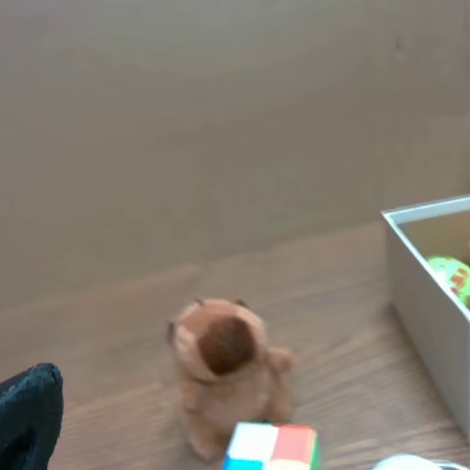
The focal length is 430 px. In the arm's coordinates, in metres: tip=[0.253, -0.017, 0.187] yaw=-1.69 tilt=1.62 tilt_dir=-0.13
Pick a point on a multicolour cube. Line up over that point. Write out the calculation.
Multicolour cube: at (268, 448)
Going straight down, the gripper lands: below the picture
Error right in the picture: about -0.027 m
Error up in the picture: about 0.111 m
Picture right, in the arm's axes = (cos(yaw), sin(yaw)) = (cos(-1.69), sin(-1.69)) = (-0.119, -0.993)
Picture up, in the arm's axes = (-sin(yaw), cos(yaw)) = (0.993, -0.119)
Move = error right * picture right + error up * picture up = -0.027 * (-0.119, -0.993) + 0.111 * (0.993, -0.119) = (0.113, 0.014) m
Goal = tip + move = (0.253, -0.017) + (0.113, 0.014) = (0.366, -0.003) m
Distance to move = sqrt(0.113^2 + 0.014^2) = 0.114 m
Lined up to begin with (within 0.02 m)? 0.114 >= 0.02, so no
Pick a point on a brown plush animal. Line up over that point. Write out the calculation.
Brown plush animal: at (234, 367)
Going straight down, the gripper lands: below the picture
Error right in the picture: about -0.046 m
Error up in the picture: about 0.157 m
Picture right, in the arm's axes = (cos(yaw), sin(yaw)) = (cos(-1.69), sin(-1.69)) = (-0.119, -0.993)
Picture up, in the arm's axes = (-sin(yaw), cos(yaw)) = (0.993, -0.119)
Move = error right * picture right + error up * picture up = -0.046 * (-0.119, -0.993) + 0.157 * (0.993, -0.119) = (0.161, 0.027) m
Goal = tip + move = (0.253, -0.017) + (0.161, 0.027) = (0.414, 0.010) m
Distance to move = sqrt(0.161^2 + 0.027^2) = 0.163 m
Lined up to begin with (within 0.02 m)? 0.163 >= 0.02, so no
